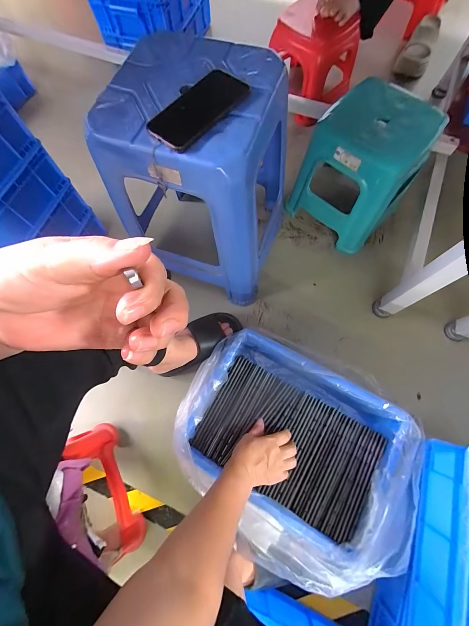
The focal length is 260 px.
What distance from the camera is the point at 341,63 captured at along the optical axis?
0.85m

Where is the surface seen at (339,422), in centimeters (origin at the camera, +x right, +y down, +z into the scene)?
(23.4, 24.4, 57.9)

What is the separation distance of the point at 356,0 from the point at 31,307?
1146mm

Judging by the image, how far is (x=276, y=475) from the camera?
48.5 centimetres

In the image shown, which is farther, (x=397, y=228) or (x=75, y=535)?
(x=397, y=228)

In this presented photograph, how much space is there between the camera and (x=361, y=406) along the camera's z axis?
0.60 m

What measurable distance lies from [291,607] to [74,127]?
6.329 ft

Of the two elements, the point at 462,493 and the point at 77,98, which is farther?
the point at 77,98

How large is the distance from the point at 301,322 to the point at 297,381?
166 millimetres

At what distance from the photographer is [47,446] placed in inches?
13.30

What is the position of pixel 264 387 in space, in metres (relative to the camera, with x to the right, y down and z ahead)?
(0.071, 0.176, 0.611)

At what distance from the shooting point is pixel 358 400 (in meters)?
0.58

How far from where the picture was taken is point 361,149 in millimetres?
575

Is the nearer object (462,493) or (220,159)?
(220,159)

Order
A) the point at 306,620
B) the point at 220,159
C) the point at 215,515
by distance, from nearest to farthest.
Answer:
the point at 215,515 < the point at 220,159 < the point at 306,620

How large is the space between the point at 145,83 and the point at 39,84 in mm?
1214

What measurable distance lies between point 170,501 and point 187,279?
1.855 ft

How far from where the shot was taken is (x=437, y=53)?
1.29m

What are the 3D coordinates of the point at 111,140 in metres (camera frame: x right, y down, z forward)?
(-0.190, -0.267, 0.400)

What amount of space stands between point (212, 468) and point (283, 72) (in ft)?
2.48

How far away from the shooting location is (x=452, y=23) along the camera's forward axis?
1.19 meters

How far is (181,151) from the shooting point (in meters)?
0.38

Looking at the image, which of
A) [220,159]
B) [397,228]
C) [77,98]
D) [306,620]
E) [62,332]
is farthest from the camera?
[77,98]
